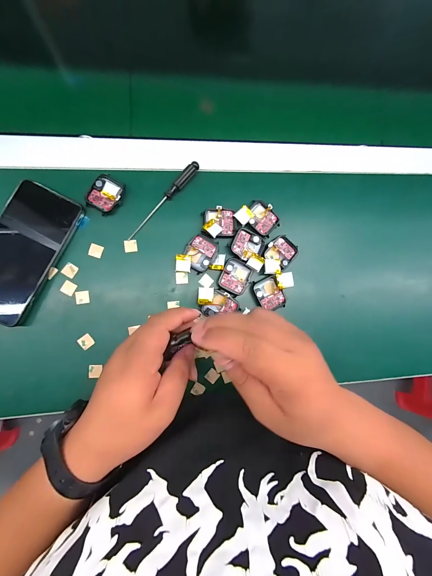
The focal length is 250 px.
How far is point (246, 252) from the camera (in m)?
0.325
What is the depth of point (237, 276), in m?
0.327
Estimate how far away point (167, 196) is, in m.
0.319
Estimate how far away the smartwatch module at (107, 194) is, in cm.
31.5
